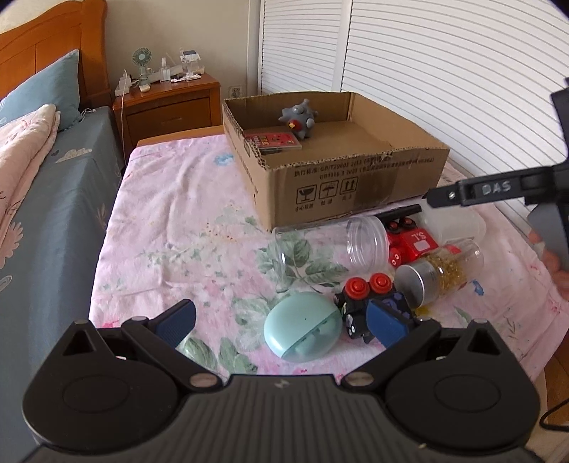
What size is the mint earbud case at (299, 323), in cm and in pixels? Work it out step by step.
Physical size: about 5.2 cm
Edge pixels: (278, 302), (328, 352)
Size in pixels = sqrt((328 - 278)^2 + (352 - 302)^2) = 71 px
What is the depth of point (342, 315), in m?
0.195
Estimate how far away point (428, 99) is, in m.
0.518
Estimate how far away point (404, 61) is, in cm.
52.4
